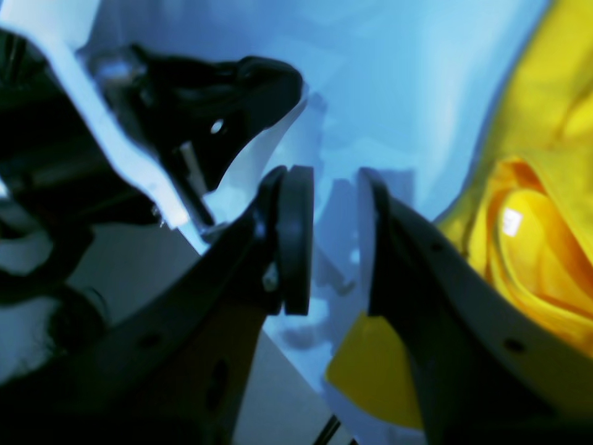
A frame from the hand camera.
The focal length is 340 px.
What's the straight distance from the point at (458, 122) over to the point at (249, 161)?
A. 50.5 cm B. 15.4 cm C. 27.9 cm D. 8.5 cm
B.
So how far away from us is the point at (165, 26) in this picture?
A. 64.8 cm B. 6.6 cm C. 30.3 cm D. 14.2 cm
C.
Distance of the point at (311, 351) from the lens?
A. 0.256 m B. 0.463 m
A.
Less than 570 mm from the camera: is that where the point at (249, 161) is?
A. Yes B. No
A.
